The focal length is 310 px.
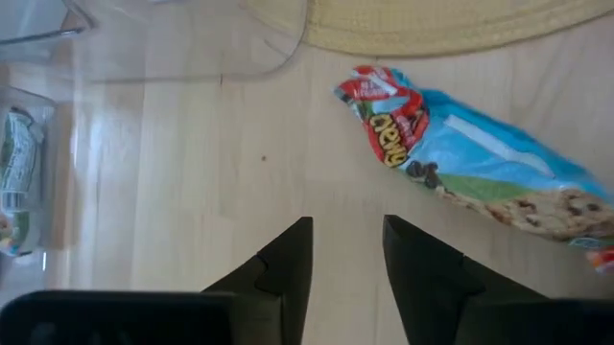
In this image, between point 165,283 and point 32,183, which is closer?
point 165,283

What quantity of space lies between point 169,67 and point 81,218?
152mm

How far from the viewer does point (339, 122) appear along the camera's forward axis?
172 mm

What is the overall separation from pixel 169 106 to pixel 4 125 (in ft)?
0.60

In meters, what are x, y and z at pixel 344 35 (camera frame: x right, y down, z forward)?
(0.019, -0.077, 0.171)

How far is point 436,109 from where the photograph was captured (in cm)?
13.2

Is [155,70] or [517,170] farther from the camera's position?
[155,70]

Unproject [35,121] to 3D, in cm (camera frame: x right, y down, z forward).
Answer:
(-24.8, -4.9, 27.7)

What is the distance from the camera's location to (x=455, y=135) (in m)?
0.13

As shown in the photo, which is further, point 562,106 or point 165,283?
point 165,283

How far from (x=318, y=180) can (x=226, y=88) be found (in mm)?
90

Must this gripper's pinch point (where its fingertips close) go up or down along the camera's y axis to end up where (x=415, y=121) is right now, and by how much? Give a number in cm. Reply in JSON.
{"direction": "up", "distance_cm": 4.3}

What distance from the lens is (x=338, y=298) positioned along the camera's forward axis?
0.549 ft

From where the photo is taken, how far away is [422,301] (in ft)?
0.24

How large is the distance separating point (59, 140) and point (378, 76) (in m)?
0.29

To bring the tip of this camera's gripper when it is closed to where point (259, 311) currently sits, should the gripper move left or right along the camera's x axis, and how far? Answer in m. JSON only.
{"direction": "left", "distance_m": 0.017}

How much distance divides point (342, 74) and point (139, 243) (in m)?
0.19

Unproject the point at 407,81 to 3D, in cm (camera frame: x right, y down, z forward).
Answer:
(4.4, -4.2, 13.9)

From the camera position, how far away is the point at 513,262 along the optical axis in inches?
5.33

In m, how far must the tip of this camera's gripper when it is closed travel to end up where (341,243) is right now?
0.06

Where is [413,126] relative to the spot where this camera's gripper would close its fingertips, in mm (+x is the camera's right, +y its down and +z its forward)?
(35, -40, 26)

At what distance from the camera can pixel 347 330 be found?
0.539 ft

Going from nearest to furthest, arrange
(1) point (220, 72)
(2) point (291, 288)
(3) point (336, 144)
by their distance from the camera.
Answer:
(2) point (291, 288)
(3) point (336, 144)
(1) point (220, 72)

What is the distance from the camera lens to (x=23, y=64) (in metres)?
0.29

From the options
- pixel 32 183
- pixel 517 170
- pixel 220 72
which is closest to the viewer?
pixel 517 170

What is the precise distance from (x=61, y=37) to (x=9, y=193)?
0.15 meters

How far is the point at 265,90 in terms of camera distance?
19.3 centimetres
